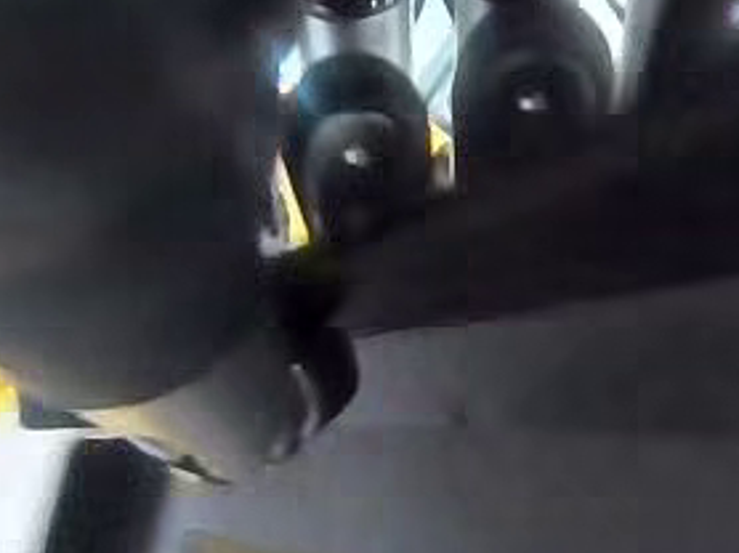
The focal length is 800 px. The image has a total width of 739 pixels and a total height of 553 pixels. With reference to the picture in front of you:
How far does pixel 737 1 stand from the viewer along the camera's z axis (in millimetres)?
81

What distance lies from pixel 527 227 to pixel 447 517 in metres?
0.040

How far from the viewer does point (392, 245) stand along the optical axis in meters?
0.093

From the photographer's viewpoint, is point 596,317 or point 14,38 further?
point 596,317

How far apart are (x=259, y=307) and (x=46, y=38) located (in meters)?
0.028

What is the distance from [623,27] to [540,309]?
3.8cm

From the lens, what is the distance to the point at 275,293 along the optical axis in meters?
0.082

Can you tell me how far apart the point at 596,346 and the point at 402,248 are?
2.5 centimetres

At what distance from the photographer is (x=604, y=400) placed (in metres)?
0.082

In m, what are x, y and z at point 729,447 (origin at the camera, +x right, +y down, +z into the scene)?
(0.034, 0.016, 0.072)

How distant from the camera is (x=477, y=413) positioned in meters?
0.094

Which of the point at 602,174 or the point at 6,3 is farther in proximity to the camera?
the point at 602,174

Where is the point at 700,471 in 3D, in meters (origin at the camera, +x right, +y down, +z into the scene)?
(0.032, 0.019, 0.074)

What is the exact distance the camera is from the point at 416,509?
10.4cm

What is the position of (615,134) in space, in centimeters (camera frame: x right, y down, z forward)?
(2.3, -1.3, 7.4)

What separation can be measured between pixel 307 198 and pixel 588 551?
0.176 feet

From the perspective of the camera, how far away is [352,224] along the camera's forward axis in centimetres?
10.3

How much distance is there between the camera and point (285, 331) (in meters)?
0.080

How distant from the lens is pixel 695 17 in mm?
84
